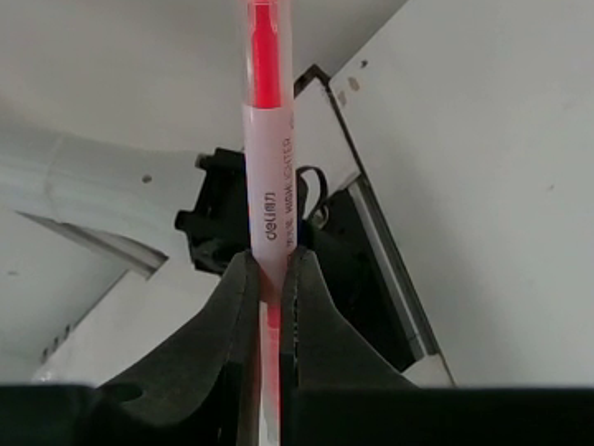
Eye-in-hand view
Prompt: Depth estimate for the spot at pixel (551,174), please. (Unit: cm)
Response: 41.4

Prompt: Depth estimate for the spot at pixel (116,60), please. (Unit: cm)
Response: 69.9

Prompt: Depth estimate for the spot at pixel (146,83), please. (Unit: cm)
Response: 72.2

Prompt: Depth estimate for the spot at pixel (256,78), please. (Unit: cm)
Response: 11.7

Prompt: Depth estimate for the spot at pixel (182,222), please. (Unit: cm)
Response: 41.5

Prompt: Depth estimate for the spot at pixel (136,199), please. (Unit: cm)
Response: 42.5

